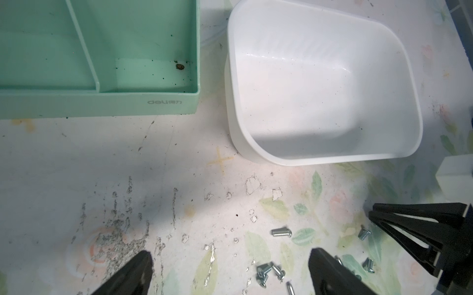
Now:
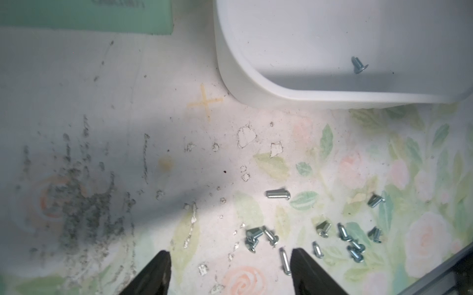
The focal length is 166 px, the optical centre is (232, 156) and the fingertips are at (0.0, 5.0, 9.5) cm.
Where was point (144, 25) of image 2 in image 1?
[178, 110]
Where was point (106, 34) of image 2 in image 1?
[149, 116]
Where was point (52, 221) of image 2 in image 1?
[98, 266]
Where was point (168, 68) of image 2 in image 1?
[193, 137]
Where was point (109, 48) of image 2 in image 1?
[151, 126]
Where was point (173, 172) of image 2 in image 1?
[196, 218]
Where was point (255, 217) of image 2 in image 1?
[263, 254]
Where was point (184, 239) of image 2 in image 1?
[205, 278]
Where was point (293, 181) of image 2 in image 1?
[292, 220]
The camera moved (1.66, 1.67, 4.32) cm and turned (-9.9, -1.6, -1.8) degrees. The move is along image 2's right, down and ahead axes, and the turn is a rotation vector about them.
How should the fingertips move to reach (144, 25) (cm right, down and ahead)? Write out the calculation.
Same point in image 1: (178, 110)
Lens distortion: small
With the camera's turn undone = (178, 110) rotated by (9.9, 1.6, 1.8) degrees = (182, 76)
Disparity in y = 76 - 25 = 51 px
Pixels from centre = 76 - 156 = -80 px
Depth = (focal length * move down - pixels from centre * move ahead) / disparity = (166 * 1.67 - (-80) * 4.32) / 51 = (277.22 - (-345.6)) / 51 = 622.82 / 51 = 12.2 cm
Right of the camera ~ -6.4 cm
Down from the camera ~ -9.1 cm
From the fingertips = (right, down, depth) - fingertips = (-6.4, -9.1, 12.2) - (0.0, 5.0, 9.5) = (-6.4, -14.1, 2.7) cm
Between the fingers? no
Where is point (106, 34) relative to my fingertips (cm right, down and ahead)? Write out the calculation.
Same point in image 1: (149, 116)
Lens distortion: small
With the camera's turn undone = (149, 116) rotated by (9.9, 1.6, 1.8) degrees = (152, 82)
Disparity in y = 82 - 34 = 48 px
Pixels from centre = 82 - 156 = -74 px
Depth = (focal length * move down - pixels from centre * move ahead) / disparity = (166 * 1.67 - (-74) * 4.32) / 48 = (277.22 - (-319.68)) / 48 = 596.9 / 48 = 12.4 cm
Right of the camera ~ -9.3 cm
Down from the camera ~ -8.6 cm
From the fingertips = (right, down, depth) - fingertips = (-9.3, -8.6, 12.4) - (0.0, 5.0, 9.5) = (-9.3, -13.6, 2.9) cm
Between the fingers? no
